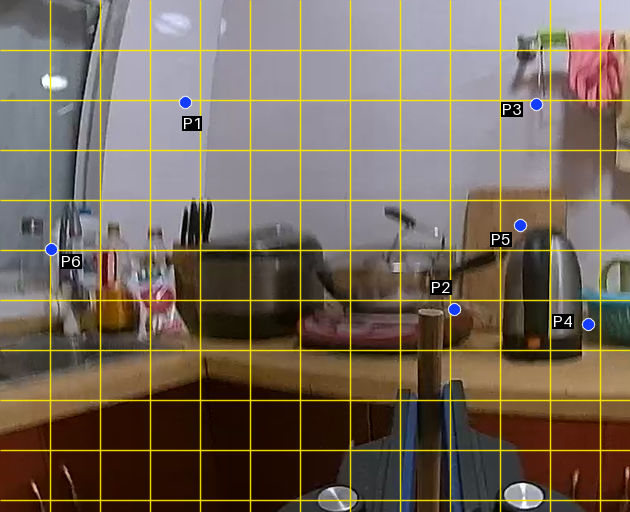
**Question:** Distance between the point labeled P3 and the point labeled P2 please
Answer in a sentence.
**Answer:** The distance of the point labeled P3 from the point labeled P2 is about 59.3 centimetres.

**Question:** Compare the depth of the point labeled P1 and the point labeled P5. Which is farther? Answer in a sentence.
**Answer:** Given the point labeled P1 and the point labeled P5, the farther one from the lens is the point labeled P1.

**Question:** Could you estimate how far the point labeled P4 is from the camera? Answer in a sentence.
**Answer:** Looking through the camera, the point labeled P4 is about 95.4 centimetres away.

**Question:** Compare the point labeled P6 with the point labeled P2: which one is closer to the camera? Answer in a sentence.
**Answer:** In the comparison between the point labeled P6 and the point labeled P2, the closer to the camera is the point labeled P2.

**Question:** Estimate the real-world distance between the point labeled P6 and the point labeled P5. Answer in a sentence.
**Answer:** Going straight from the point labeled P6 to the point labeled P5 covers 122.8 centimetres.

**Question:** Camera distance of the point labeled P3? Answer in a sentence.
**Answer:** From the lens, the point labeled P3 is about 111.5 centimetres away.

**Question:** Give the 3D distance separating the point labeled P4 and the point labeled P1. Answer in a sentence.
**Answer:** distance from the point labeled P4 to the point labeled P1 is roughly 144.1 centimetres

